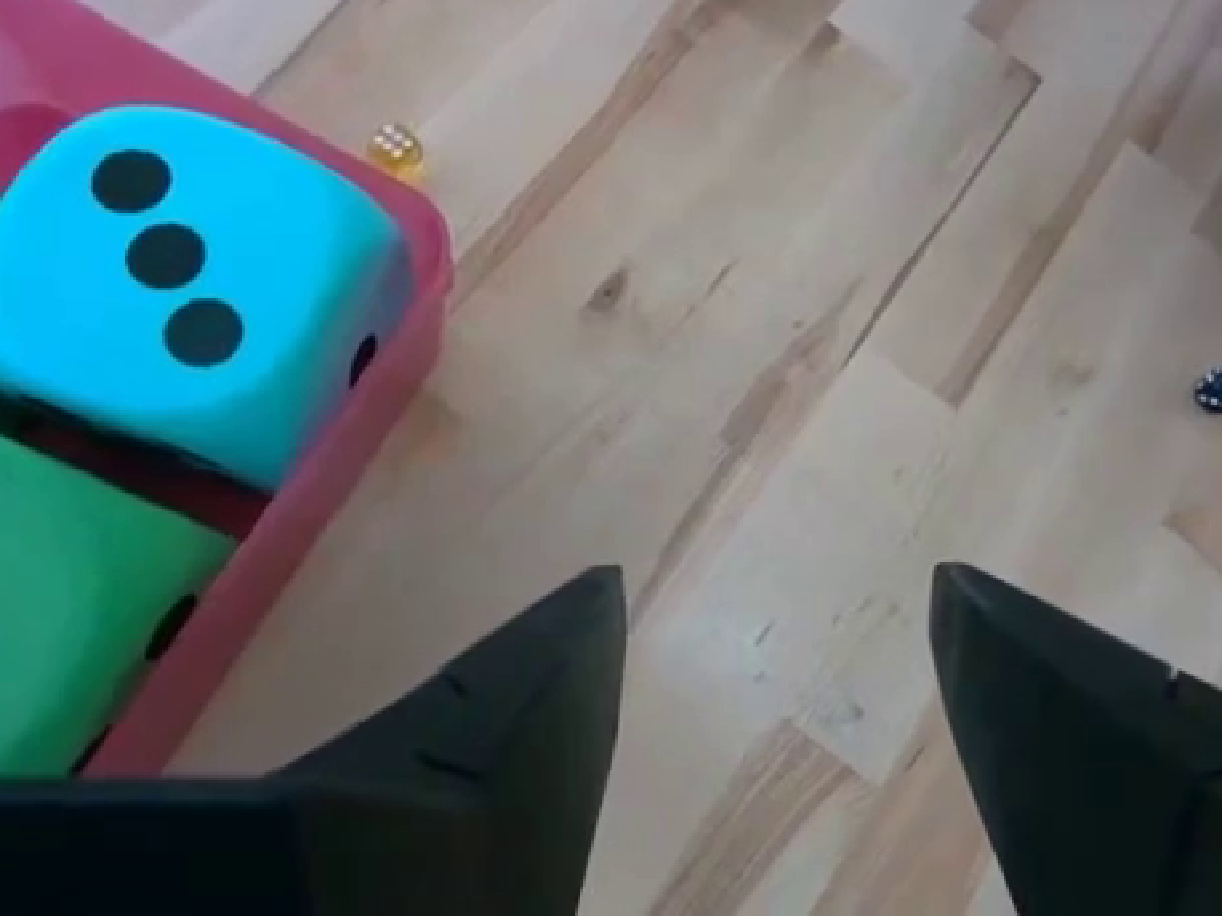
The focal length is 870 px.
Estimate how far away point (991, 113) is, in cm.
35.8
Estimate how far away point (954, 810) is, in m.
0.28
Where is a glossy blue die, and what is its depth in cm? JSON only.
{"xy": [187, 286], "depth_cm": 20.0}
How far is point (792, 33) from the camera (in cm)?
35.0
